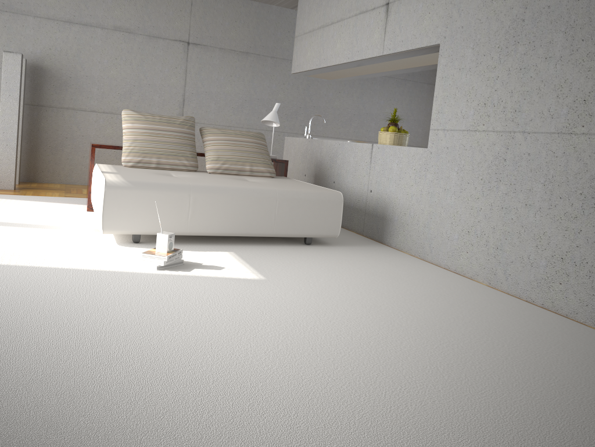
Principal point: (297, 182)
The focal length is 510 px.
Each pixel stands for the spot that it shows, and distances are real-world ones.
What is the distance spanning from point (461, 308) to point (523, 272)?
695mm

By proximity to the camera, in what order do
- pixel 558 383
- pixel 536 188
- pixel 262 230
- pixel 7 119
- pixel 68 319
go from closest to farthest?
pixel 558 383 < pixel 68 319 < pixel 536 188 < pixel 262 230 < pixel 7 119

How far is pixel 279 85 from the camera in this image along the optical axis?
8.68 m

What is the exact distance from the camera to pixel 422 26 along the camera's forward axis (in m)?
4.90

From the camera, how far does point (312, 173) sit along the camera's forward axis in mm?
6918

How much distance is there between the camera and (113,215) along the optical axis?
13.2 feet

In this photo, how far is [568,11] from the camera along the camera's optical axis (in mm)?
3460

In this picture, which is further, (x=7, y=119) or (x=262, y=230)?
(x=7, y=119)

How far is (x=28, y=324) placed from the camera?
2.35 meters

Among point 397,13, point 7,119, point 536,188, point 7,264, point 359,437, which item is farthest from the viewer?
point 7,119

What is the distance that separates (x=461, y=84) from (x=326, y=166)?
2.49 meters

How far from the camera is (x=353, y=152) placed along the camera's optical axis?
595 centimetres

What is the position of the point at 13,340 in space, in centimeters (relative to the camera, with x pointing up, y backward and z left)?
(-67, -217, 120)

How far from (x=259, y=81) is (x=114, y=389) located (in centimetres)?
710

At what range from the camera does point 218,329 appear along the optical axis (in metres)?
2.53

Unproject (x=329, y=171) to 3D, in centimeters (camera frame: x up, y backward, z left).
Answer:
(13, -646, -41)

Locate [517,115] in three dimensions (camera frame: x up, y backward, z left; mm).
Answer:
(494, -3801, -1627)

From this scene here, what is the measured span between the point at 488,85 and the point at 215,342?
2.97 m

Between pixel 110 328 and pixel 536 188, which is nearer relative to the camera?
pixel 110 328

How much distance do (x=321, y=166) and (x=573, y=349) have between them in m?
4.26

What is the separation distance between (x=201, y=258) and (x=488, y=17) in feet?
9.73

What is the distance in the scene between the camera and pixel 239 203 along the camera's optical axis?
442 cm

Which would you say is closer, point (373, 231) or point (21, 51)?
point (373, 231)
